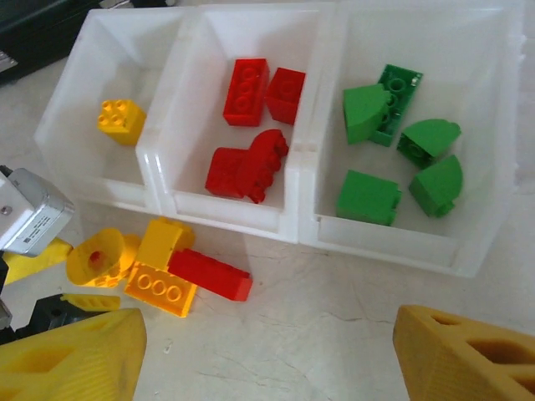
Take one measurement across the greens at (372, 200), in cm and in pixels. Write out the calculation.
Actual size ≈ 4.2 cm
Edges: (340, 192), (396, 207)
Apparent size = √((396 − 340)² + (207 − 192)²) = 58 px
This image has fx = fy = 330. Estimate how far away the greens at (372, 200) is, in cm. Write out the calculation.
Depth = focal length × actual size / apparent size = 330 × 4.2 / 58 = 23.9 cm
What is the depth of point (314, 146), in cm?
21.7
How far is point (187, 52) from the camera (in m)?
0.271
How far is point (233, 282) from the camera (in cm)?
25.4
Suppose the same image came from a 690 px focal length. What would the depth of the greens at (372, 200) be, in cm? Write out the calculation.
Depth = focal length × actual size / apparent size = 690 × 4.2 / 58 = 50.0 cm
